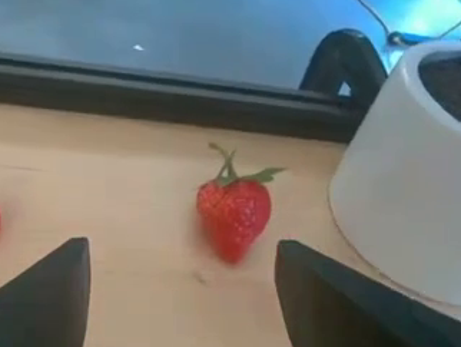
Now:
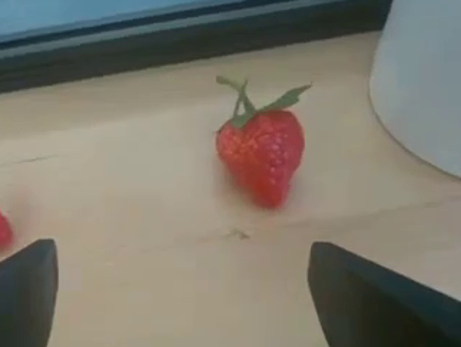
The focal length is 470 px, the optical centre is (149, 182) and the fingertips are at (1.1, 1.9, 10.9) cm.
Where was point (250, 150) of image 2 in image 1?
[226, 207]
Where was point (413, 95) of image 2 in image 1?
[364, 199]
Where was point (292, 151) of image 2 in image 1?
[260, 218]
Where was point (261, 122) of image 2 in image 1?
[240, 187]
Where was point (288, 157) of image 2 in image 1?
[255, 222]
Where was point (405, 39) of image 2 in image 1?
[367, 154]
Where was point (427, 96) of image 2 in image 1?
[375, 203]
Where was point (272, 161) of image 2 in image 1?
[242, 222]
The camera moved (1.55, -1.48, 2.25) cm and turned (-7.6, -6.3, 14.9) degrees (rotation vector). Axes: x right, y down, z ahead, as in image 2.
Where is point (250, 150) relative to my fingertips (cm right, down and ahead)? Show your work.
In image 1: (226, 207)
Lens distortion: small
With the camera's turn undone = (226, 207) rotated by (7.6, 6.3, -14.9) degrees = (276, 117)
Shift in y = 117 - 150 = -33 px
Pixels from centre = 117 - 182 = -65 px
Depth = (focal length * move down - pixels from centre * move ahead) / shift = (470 * (-1.48) - (-65) * 2.25) / (-33) = (-695.6 - (-146.25)) / (-33) = -549.35 / (-33) = 16.6 cm
Right of the camera = (x - centre x) * depth / focal length = (250 - 149) * 16.6 / 470 = 3.6 cm
Down from the camera = (y - centre y) * depth / focal length = (150 - 182) * 16.6 / 470 = -1.1 cm
From the fingertips = (right, down, depth) - fingertips = (3.6, -1.1, 16.6) - (1.1, 1.9, 10.9) = (2.5, -3.0, 5.7) cm
Would the fingertips close on that exact spot? no
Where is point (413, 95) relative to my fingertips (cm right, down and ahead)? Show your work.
In image 1: (364, 199)
Lens distortion: small
With the camera's turn undone = (364, 199) rotated by (7.6, 6.3, -14.9) degrees = (421, 69)
Shift in y = 69 - 95 = -26 px
Pixels from centre = 69 - 182 = -113 px
Depth = (focal length * move down - pixels from centre * move ahead) / shift = (470 * (-1.48) - (-113) * 2.25) / (-26) = (-695.6 - (-254.25)) / (-26) = -441.35 / (-26) = 17.0 cm
Right of the camera = (x - centre x) * depth / focal length = (413 - 149) * 17.0 / 470 = 9.5 cm
Down from the camera = (y - centre y) * depth / focal length = (95 - 182) * 17.0 / 470 = -3.1 cm
From the fingertips = (right, down, depth) - fingertips = (9.5, -3.1, 17.0) - (1.1, 1.9, 10.9) = (8.4, -5.0, 6.1) cm
Would the fingertips close on that exact spot? no
